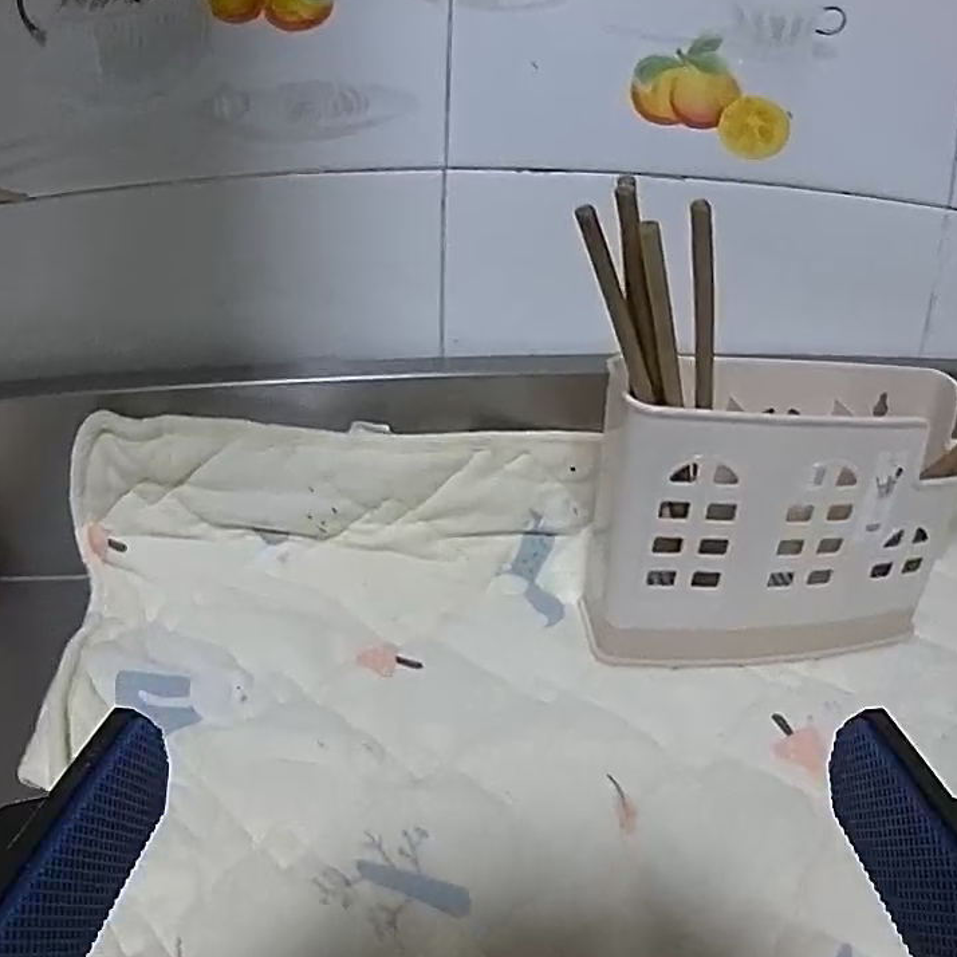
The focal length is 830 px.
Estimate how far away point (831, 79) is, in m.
0.419
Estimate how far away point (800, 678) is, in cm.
39.9
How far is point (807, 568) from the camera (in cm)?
38.9
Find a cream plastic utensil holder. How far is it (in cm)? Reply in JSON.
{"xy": [776, 522], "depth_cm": 37.3}
